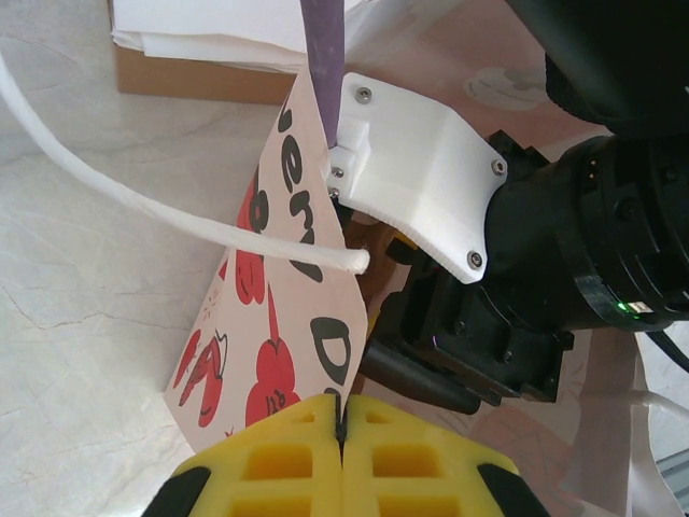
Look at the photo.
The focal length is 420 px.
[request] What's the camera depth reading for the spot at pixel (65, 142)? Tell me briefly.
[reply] The camera is 29.6 cm from the spot at pixel (65, 142).
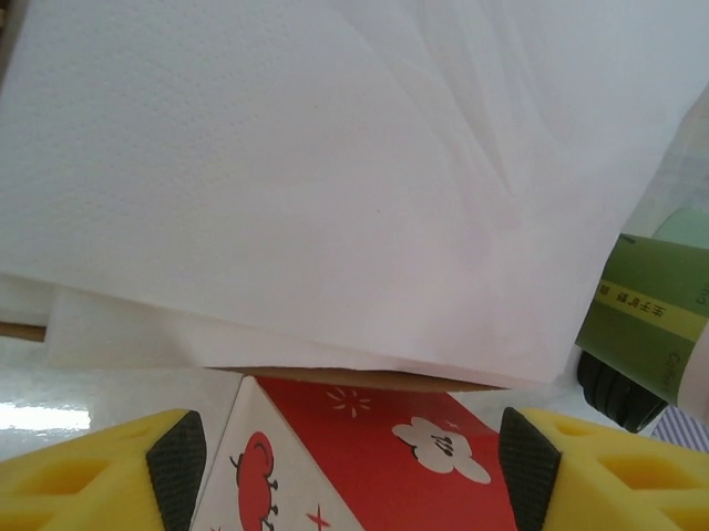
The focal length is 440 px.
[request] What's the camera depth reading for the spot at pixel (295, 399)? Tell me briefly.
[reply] The camera is 16.0 cm from the spot at pixel (295, 399).
